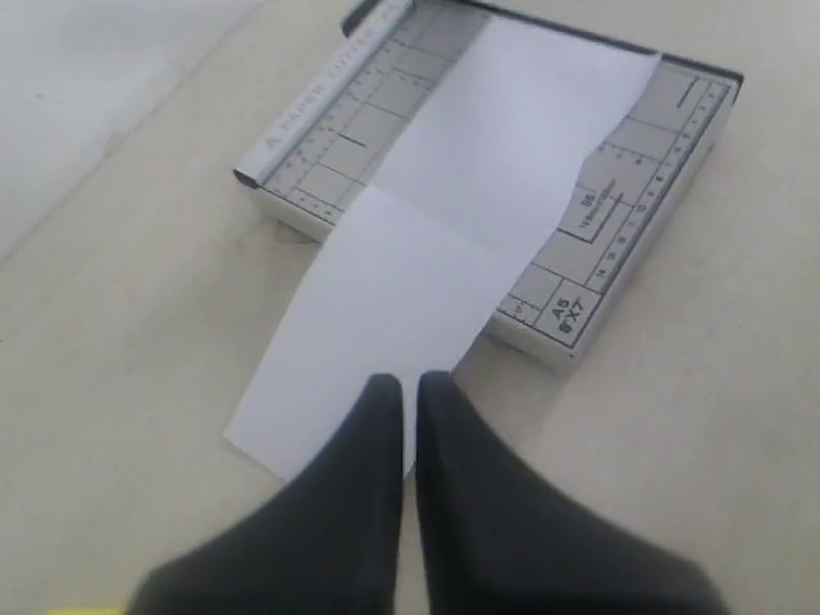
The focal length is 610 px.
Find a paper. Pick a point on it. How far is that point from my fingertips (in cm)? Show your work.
Where the fingertips would meet: pixel (399, 423), depth ~ 12.1 cm
Paper: pixel (470, 191), depth ~ 33.5 cm
Ahead = object depth - fingertip depth = 33.5 - 12.1 = 21.4 cm
Right of the fingertips ~ 3.8 cm
Down from the fingertips ~ -7.6 cm
Distance = sqrt(ahead**2 + right**2 + down**2) = sqrt(21.4**2 + 3.8**2 + (-7.6)**2) = 23.0 cm
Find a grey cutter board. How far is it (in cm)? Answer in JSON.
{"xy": [636, 178], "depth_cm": 31.9}
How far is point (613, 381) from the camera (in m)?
0.309
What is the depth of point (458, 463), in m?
0.083
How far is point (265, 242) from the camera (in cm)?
39.2
